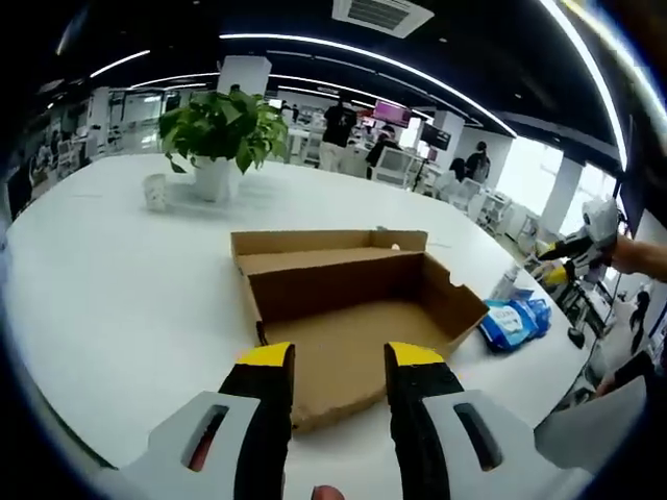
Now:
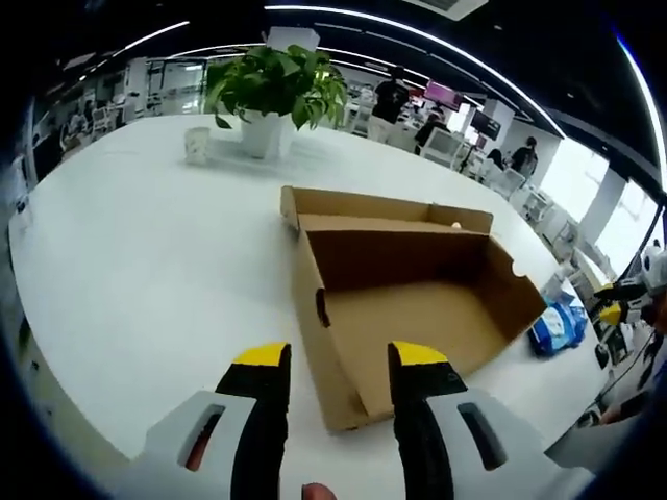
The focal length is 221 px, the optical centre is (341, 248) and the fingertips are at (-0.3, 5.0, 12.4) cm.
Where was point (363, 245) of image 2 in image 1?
[303, 279]
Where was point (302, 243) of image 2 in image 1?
[245, 285]
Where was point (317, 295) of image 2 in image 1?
[257, 327]
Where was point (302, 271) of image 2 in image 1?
[248, 308]
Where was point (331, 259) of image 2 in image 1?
[275, 294]
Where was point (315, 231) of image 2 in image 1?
[255, 275]
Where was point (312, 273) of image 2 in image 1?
[252, 310]
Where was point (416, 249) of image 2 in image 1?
[353, 276]
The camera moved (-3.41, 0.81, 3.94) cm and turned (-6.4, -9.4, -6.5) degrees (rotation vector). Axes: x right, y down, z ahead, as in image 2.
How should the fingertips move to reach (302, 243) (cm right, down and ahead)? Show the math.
In image 1: (245, 285)
Lens distortion: too large to triangulate
Estimated depth ≈ 18.3 cm
Right of the camera = (x − centre x) × depth / focal length = (302 − 341) × 18.3 / 221 = -3.2 cm
Down from the camera = (y − centre y) × depth / focal length = (243 − 248) × 18.3 / 221 = -0.4 cm
From the fingertips = (right, down, depth) − fingertips = (-3.2, -0.4, 18.3) − (-0.3, 5.0, 12.4) = (-2.9, -5.4, 5.9) cm
Would the fingertips close on that exact spot? no
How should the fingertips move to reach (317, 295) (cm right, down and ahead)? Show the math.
In image 1: (257, 327)
Lens distortion: too large to triangulate
Estimated depth ≈ 14.4 cm
Right of the camera = (x − centre x) × depth / focal length = (317 − 341) × 14.4 / 221 = -1.6 cm
Down from the camera = (y − centre y) × depth / focal length = (295 − 248) × 14.4 / 221 = 3.1 cm
From the fingertips = (right, down, depth) − fingertips = (-1.6, 3.1, 14.4) − (-0.3, 5.0, 12.4) = (-1.3, -1.9, 2.0) cm
Would the fingertips close on that exact spot? no
